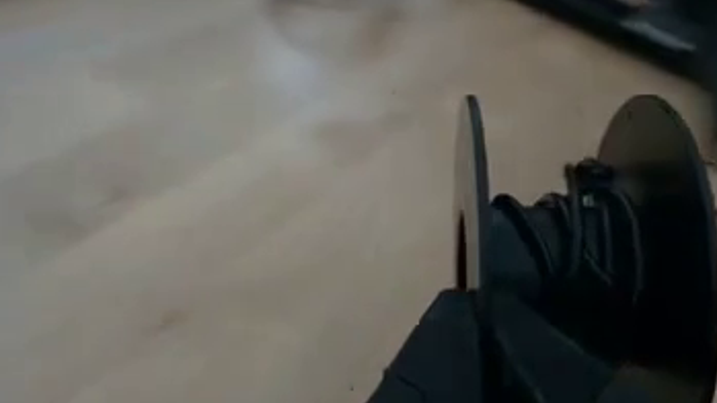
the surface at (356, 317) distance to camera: 9in
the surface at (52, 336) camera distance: 8in
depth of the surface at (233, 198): 11in
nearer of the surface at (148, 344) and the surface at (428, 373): The surface at (428, 373)
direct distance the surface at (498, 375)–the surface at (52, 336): 7in
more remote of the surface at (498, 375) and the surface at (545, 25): The surface at (545, 25)
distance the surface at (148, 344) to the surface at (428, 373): 6in
